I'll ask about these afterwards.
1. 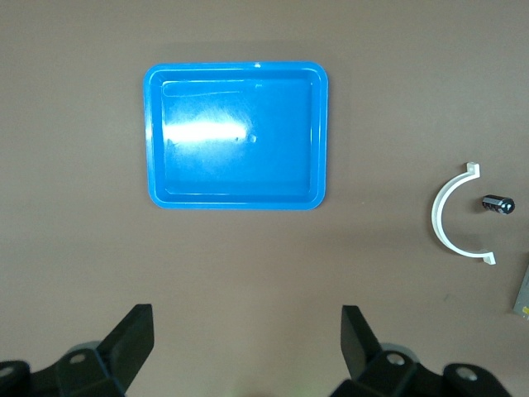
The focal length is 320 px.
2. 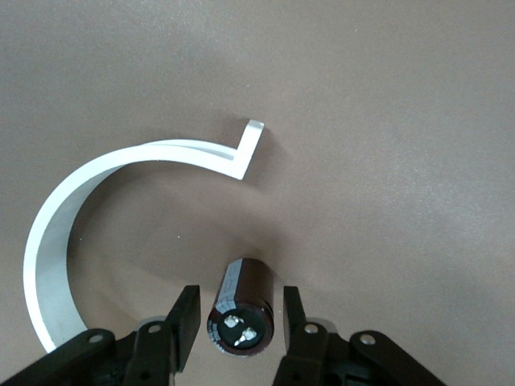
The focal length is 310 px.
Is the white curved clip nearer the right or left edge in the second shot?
Left
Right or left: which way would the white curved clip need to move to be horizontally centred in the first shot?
Left
